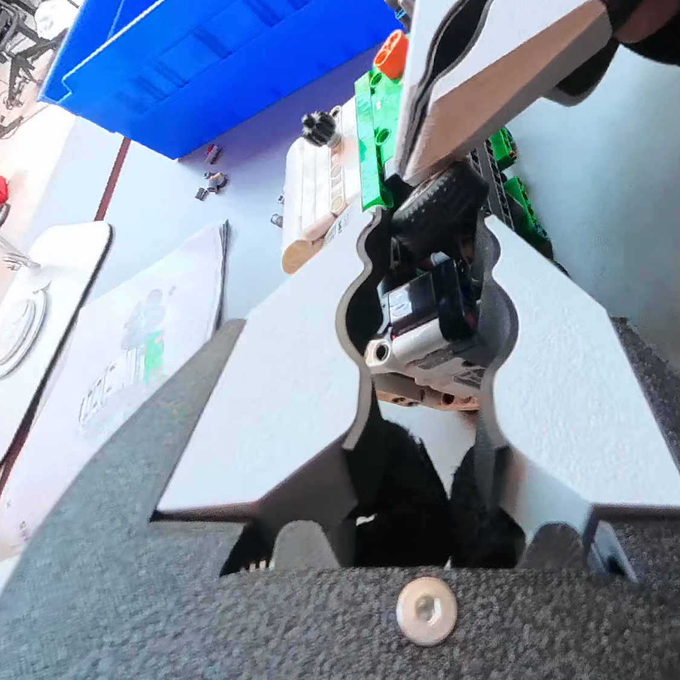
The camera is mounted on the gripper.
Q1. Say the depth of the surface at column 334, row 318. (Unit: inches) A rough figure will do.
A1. Around 4 inches.

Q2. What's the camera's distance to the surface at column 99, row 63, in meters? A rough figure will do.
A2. Around 0.35 meters.

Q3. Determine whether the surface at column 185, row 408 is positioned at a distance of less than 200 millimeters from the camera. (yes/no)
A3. Yes.

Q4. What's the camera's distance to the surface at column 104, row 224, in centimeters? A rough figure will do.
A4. Around 50 centimeters.

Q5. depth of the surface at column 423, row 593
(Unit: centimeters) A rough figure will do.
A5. Around 6 centimeters.

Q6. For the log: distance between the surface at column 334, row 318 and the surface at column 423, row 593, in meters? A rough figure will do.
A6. Around 0.05 meters.

